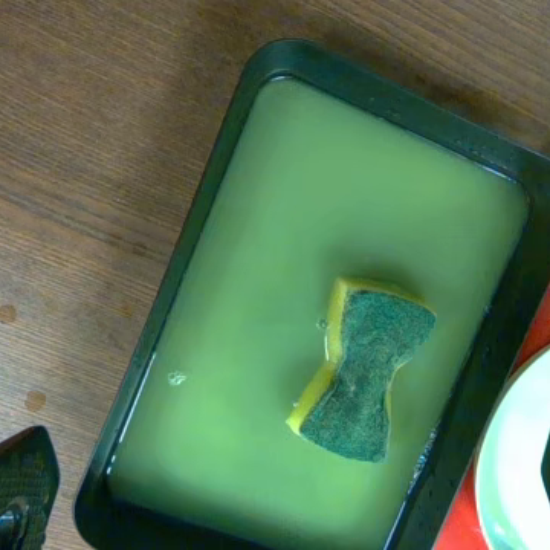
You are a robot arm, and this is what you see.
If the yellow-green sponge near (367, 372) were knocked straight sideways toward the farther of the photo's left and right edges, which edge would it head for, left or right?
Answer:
left
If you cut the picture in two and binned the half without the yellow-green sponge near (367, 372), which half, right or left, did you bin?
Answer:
left
